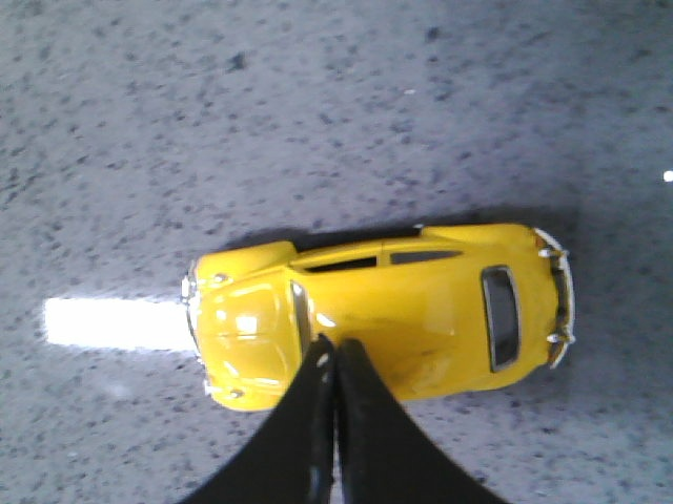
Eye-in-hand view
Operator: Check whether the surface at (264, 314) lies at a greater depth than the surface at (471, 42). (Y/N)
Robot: N
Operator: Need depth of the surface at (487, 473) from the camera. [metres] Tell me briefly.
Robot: Somewhere near 0.165 m.
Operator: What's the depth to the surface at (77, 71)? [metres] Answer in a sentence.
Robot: It's 0.167 m away.
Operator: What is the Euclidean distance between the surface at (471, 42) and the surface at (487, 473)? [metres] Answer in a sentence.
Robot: I'd say 0.134 m.
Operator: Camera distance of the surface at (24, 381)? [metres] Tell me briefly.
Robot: Around 0.177 m.
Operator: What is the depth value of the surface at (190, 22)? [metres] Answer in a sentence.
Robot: The depth is 0.162 m.
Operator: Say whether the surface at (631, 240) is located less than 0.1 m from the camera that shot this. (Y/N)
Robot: N
